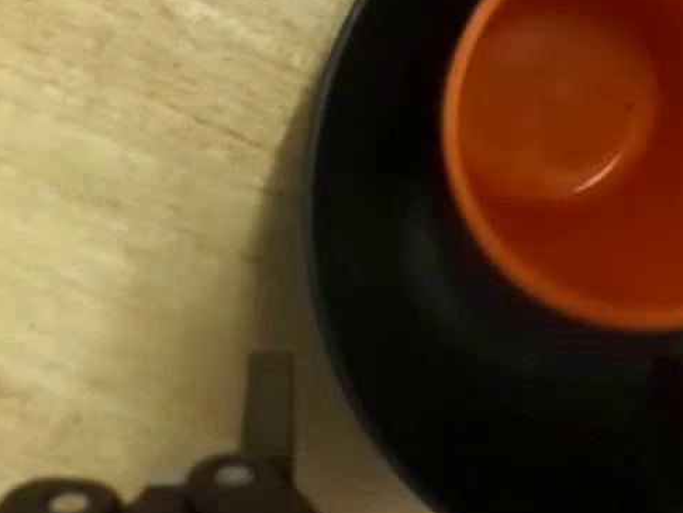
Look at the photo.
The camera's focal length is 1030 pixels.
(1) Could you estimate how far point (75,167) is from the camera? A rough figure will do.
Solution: 10 inches
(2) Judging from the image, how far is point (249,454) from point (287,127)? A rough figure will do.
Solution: 6 inches
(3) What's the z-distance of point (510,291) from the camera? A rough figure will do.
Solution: 11 inches
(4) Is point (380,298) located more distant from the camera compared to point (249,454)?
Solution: yep
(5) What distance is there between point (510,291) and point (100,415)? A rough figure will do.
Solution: 5 inches
